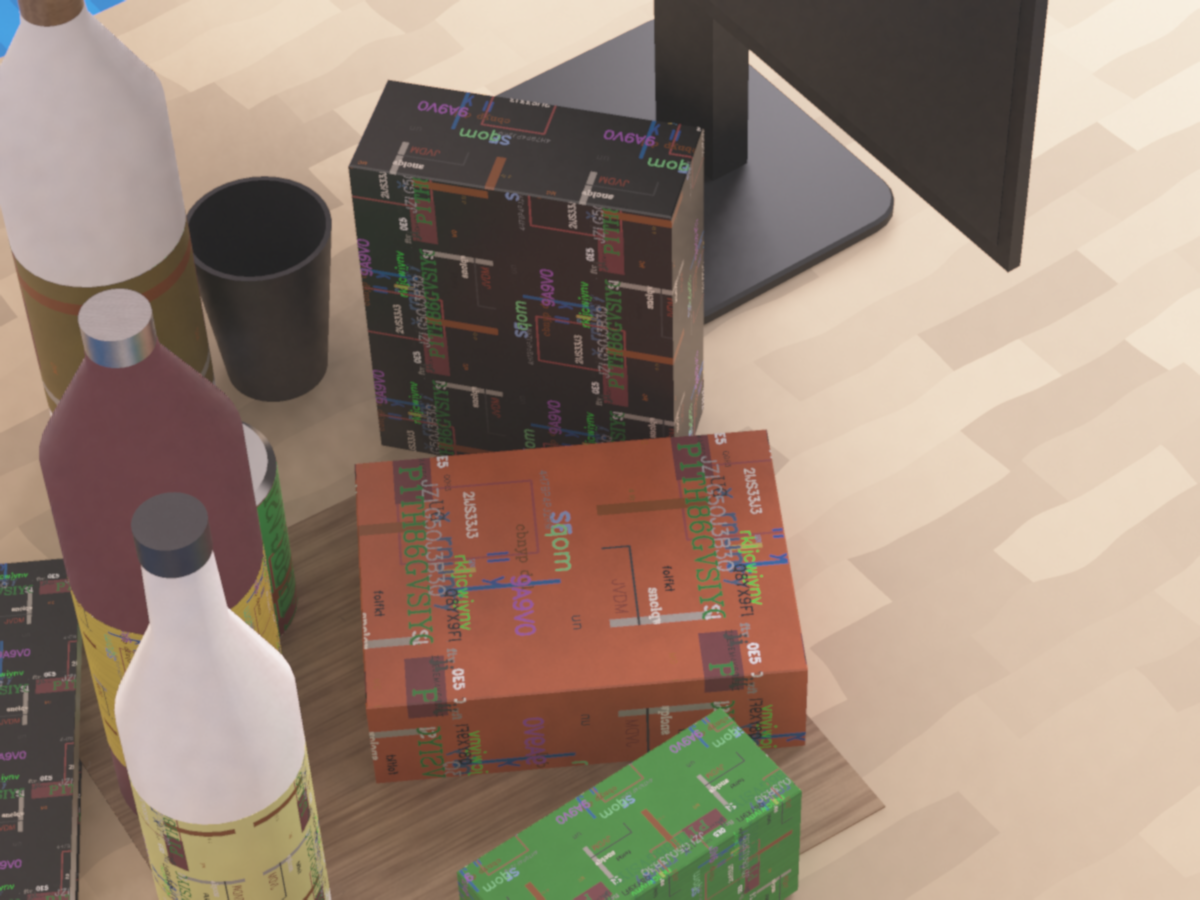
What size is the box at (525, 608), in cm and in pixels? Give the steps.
Actual span ≈ 20.8 cm
Opposite edges: (362, 623), (793, 586)
Span in the image = √((793 − 362)² + (623 − 586)²) = 433 px
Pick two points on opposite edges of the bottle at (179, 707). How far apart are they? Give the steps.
Actual span ≈ 7.4 cm
Opposite edges: (116, 718), (295, 688)
Span in the image = √((295 − 116)² + (718 − 688)²) = 181 px
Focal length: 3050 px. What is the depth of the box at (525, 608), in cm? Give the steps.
Distance = focal length × actual span ÷ span in the image = 3050 × 20.8 ÷ 433 = 146.5 cm
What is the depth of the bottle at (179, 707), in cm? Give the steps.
Distance = focal length × actual span ÷ span in the image = 3050 × 7.4 ÷ 181 = 124.7 cm
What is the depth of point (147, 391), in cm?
126.5
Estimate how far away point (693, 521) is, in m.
1.499
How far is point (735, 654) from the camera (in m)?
1.443
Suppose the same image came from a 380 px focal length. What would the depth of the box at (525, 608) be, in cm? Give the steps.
Distance = focal length × actual span ÷ span in the image = 380 × 20.8 ÷ 433 = 18.3 cm
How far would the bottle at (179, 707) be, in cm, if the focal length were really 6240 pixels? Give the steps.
Distance = focal length × actual span ÷ span in the image = 6240 × 7.4 ÷ 181 = 255.1 cm
